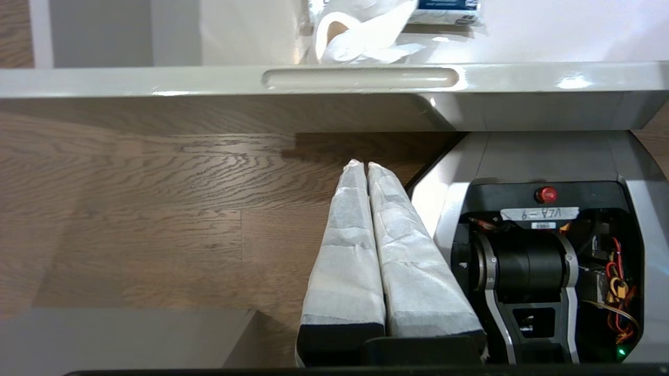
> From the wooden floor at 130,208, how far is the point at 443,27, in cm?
roughly 78.1cm
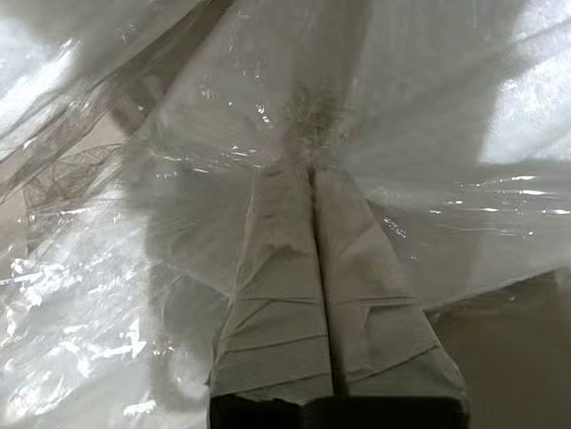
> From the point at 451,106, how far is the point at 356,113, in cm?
roughly 3.4cm
